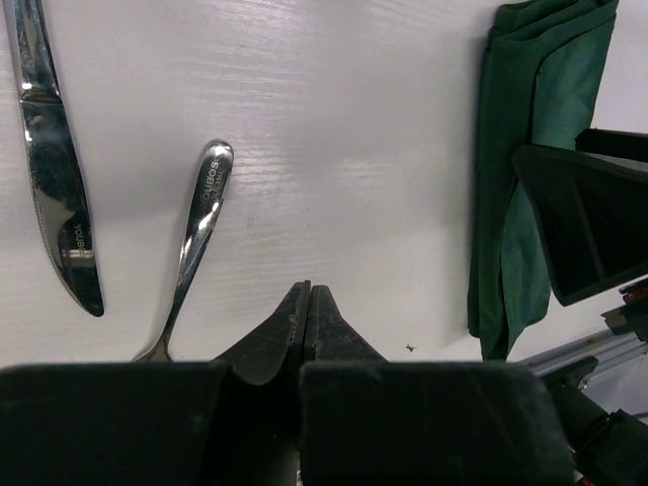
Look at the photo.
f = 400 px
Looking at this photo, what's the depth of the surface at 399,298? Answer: 273 millimetres.
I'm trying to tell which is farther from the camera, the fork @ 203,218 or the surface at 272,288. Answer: The surface at 272,288.
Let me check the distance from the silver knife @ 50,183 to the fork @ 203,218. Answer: 56 millimetres.
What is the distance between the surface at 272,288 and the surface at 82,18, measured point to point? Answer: 139 millimetres.
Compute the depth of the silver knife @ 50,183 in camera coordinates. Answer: 140 millimetres.
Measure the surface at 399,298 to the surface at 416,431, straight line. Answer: 247 millimetres.
